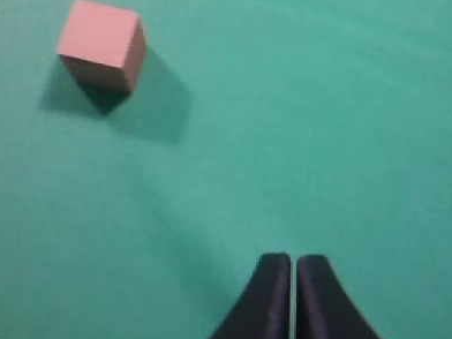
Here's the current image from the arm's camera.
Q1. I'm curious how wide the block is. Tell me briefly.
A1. That'd be about 4.1 cm.

